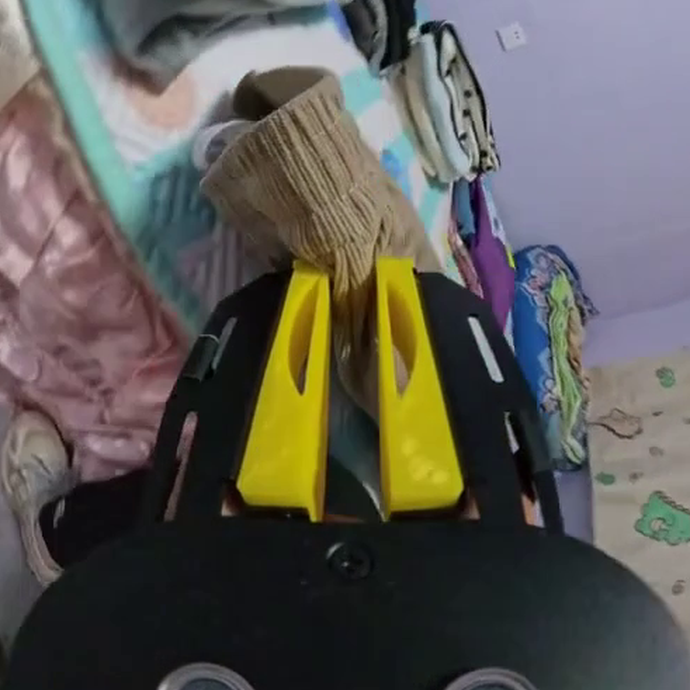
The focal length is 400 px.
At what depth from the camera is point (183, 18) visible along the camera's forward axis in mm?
182

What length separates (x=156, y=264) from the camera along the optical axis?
0.240 meters

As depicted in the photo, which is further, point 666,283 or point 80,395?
point 666,283

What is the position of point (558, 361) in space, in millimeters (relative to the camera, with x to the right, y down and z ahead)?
(850, 98, 1458)

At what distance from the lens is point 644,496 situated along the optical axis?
1.265 m

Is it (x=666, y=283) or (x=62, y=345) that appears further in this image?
(x=666, y=283)

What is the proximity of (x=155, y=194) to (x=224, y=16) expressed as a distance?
0.151m

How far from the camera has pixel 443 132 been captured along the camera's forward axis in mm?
701

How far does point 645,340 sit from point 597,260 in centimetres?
53.0

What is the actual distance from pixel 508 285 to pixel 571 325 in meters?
0.911

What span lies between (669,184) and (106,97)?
2262 millimetres

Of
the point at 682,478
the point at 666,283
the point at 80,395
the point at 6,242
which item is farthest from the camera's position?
the point at 666,283

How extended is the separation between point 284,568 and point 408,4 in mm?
796

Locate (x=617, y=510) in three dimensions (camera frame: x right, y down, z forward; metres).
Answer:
(1.044, 0.713, 1.293)

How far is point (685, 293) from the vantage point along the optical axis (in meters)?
1.802

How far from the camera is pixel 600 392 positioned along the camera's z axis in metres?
1.730

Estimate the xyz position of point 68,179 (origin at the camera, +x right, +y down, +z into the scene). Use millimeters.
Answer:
(-186, -99, 208)

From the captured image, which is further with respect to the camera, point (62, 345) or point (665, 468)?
point (665, 468)

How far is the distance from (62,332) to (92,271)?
0.103 m

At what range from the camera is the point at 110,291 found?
25.8 centimetres

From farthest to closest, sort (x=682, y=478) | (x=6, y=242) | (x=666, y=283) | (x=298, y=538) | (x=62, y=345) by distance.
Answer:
(x=666, y=283)
(x=682, y=478)
(x=62, y=345)
(x=6, y=242)
(x=298, y=538)

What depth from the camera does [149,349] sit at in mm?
289

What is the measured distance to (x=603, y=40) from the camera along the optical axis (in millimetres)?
1119
